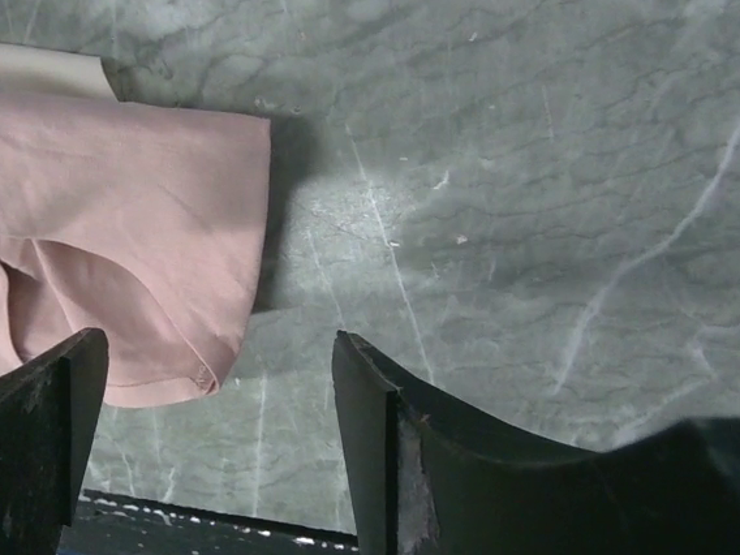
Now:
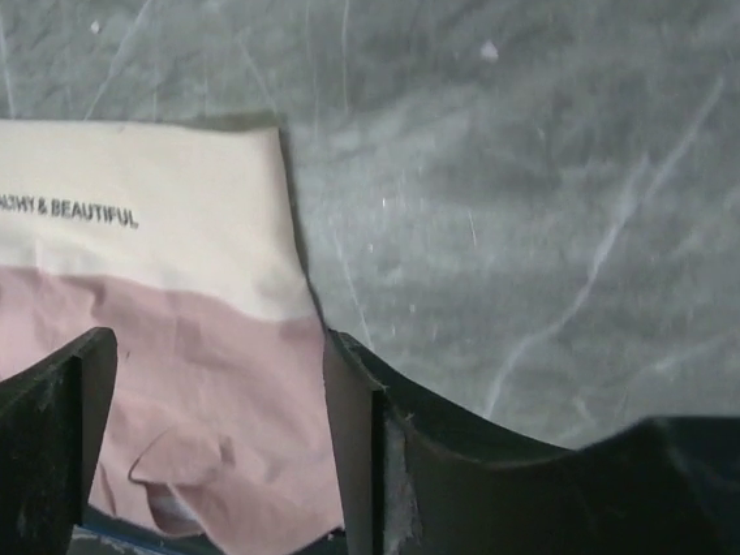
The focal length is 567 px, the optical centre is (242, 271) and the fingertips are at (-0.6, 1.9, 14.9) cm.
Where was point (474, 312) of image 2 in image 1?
[548, 236]
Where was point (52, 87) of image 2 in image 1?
out of view
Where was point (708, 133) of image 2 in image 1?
out of view
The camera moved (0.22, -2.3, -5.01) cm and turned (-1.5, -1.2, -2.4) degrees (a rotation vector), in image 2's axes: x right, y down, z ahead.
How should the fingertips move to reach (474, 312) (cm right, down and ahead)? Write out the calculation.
In image 1: (548, 236)
Lens distortion: small
With the camera's turn undone = (548, 236) rotated by (1.5, 1.2, 2.4) degrees = (566, 234)
Parallax in x = 566 − 474 = 92 px
Pixels from centre = 566 − 242 = 324 px
Depth = (focal length × move right − pixels from centre × move ahead) / parallax = (567 × 0.22 − 324 × (-5.01)) / 92 = (124.74 − (-1623.24)) / 92 = 1747.98 / 92 = 19.0 cm
Right of the camera = (x − centre x) × depth / focal length = (474 − 242) × 19.0 / 567 = 7.8 cm
Down from the camera = (y − centre y) × depth / focal length = (312 − 271) × 19.0 / 567 = 1.4 cm
From the fingertips = (right, down, depth) − fingertips = (7.8, 1.4, 19.0) − (-0.6, 1.9, 14.9) = (8.4, -0.5, 4.1) cm
Would the fingertips close on that exact spot? no
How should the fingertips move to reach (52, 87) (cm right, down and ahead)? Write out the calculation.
In image 1: out of view, so can't triangulate
Estimated depth ≈ 22.8 cm
Right of the camera = (x − centre x) × depth / focal length = (52 − 242) × 22.8 / 567 = -7.6 cm
Down from the camera = (y − centre y) × depth / focal length = (87 − 271) × 22.8 / 567 = -7.4 cm
From the fingertips = (right, down, depth) − fingertips = (-7.6, -7.4, 22.8) − (-0.6, 1.9, 14.9) = (-7.0, -9.3, 7.9) cm
Would the fingertips close on that exact spot? no
